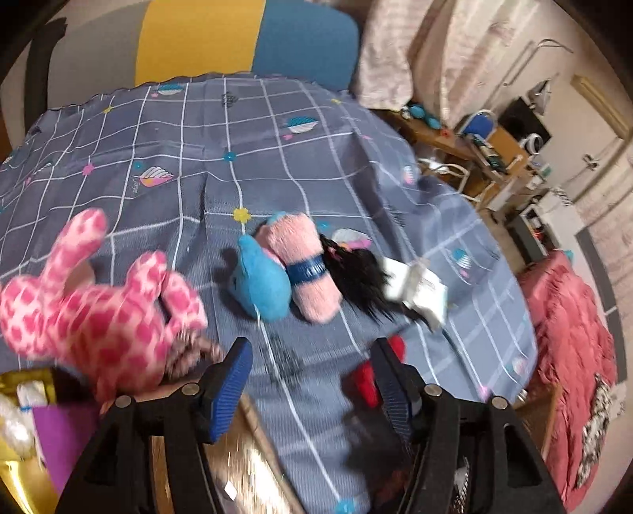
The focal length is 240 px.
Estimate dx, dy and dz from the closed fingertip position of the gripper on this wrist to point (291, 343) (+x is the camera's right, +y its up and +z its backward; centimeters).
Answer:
(-2.2, -4.3, -14.2)

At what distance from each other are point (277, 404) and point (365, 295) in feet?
0.58

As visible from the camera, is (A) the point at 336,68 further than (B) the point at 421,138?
No

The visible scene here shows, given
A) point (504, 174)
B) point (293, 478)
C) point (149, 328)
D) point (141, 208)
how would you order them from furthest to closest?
point (504, 174) > point (141, 208) > point (293, 478) > point (149, 328)

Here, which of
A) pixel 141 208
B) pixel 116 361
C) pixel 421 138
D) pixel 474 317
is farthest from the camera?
pixel 421 138

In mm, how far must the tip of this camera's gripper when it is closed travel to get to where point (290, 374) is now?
141

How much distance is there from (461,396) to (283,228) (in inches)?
14.40

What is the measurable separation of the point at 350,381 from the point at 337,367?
0.02m

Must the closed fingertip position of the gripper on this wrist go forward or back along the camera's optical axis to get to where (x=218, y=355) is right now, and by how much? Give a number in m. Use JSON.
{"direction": "forward", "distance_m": 0.091}

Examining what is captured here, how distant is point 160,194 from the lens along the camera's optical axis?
11.86 inches

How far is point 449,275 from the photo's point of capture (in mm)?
421

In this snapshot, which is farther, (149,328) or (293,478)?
(293,478)

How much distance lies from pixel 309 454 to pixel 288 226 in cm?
25.2

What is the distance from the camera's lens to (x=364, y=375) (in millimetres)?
249

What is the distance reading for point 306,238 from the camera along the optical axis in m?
0.27

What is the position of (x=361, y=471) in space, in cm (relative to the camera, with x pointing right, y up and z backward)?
(5.9, -22.8, -21.2)

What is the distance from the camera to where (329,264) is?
0.31 meters

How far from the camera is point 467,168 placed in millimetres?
1364

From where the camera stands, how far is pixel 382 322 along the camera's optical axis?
323mm

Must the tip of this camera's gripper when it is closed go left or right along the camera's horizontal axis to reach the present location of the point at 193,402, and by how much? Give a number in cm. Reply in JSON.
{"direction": "left", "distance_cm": 3.9}

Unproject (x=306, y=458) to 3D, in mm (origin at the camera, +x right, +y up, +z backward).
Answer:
(-4, -194, -207)

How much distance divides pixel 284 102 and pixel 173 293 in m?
0.52

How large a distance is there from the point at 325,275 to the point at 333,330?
72 millimetres

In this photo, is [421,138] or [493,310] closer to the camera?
[493,310]

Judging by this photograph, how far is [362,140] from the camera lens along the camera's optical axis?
44.5 cm

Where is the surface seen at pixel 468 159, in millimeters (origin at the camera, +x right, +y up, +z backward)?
(776, 572, -910)

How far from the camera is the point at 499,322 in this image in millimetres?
418
